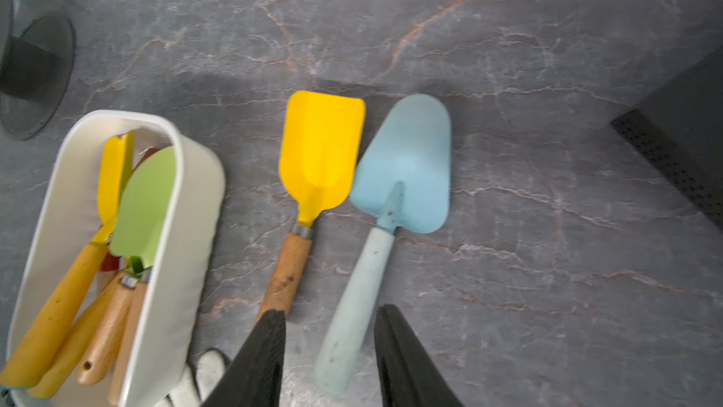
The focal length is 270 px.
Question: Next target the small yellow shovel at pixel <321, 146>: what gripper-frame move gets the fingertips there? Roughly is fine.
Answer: left by 1cm; up by 1cm; forward by 15cm

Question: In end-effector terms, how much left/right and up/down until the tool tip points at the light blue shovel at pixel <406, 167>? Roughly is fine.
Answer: right by 6cm; up by 0cm

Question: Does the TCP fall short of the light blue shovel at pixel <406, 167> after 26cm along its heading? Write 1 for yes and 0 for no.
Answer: 0

